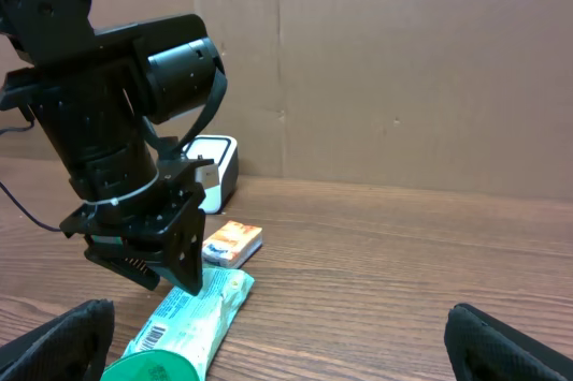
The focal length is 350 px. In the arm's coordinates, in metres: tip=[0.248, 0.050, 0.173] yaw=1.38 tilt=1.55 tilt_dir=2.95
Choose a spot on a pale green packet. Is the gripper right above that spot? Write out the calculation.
Pale green packet: pixel (184, 328)
Going straight down, the gripper lands: below the picture
Gap right in the picture ≈ -0.088 m
Gap up in the picture ≈ 0.149 m
Picture right, in the arm's axes = (cos(yaw), sin(yaw)) = (cos(1.38), sin(1.38)) = (0.190, 0.982)
Picture up, in the arm's axes = (-sin(yaw), cos(yaw)) = (-0.982, 0.190)
Move = gap right * picture right + gap up * picture up = -0.088 * (0.190, 0.982) + 0.149 * (-0.982, 0.190) = (-0.163, -0.058) m
New position = tip + move = (0.248, 0.050) + (-0.163, -0.058) = (0.085, -0.008) m
Length of the move = sqrt((-0.163)^2 + (-0.058)^2) = 0.173 m
Lined up (within 0.02 m)? 0.173 >= 0.02, so no
